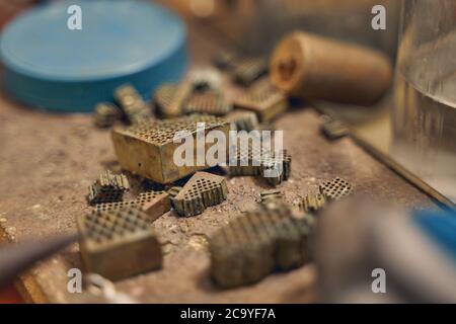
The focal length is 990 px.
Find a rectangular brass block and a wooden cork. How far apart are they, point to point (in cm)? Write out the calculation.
Rectangular brass block: pixel (161, 147), depth ≈ 29.1 cm
Wooden cork: pixel (329, 70), depth ≈ 34.3 cm
Difference in the image plane ≈ 6.1 cm
Depth difference = 34.3 - 29.1 = 5.2 cm
Total distance = √(difference in the image plane² + depth difference²) = √(6.1² + 5.2²) = 8.0 cm
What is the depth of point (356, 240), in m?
0.245
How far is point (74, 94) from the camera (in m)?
0.353
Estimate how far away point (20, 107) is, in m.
0.363
